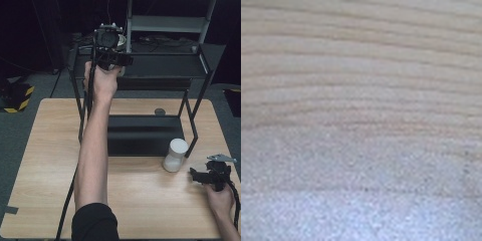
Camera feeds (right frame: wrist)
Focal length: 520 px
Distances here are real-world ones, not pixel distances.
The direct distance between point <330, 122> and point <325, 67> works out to 1.0 centimeters.
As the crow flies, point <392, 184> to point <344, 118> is 1.2 centimeters.
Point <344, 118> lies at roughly 8.0 centimeters from the camera.
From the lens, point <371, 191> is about 7.5 centimeters away.
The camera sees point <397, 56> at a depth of 8.9 centimeters.
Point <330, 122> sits 7.9 centimeters from the camera.
